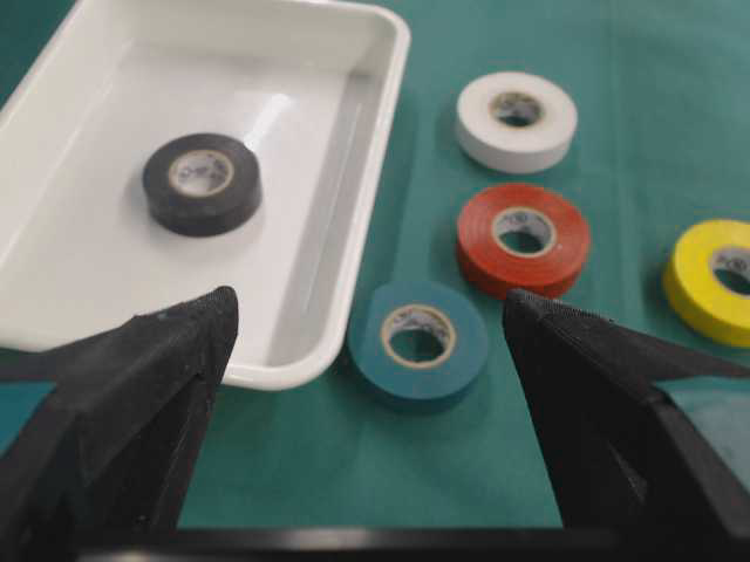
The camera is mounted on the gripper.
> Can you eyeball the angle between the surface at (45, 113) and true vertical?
19 degrees
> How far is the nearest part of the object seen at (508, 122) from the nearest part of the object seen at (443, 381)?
4.3in
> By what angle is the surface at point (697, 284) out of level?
2 degrees
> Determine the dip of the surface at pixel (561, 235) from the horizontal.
5 degrees
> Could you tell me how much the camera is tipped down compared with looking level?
54 degrees
